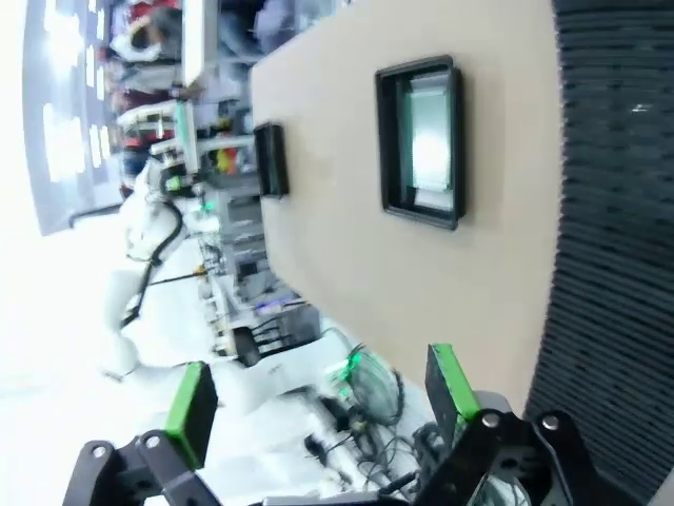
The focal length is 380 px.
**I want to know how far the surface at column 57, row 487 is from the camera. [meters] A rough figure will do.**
2.19 meters

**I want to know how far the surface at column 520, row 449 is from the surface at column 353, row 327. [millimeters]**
645 millimeters

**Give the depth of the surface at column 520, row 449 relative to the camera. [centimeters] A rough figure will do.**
9 centimeters

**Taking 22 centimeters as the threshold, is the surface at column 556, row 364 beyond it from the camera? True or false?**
True

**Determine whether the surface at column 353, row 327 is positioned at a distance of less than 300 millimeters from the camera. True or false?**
False

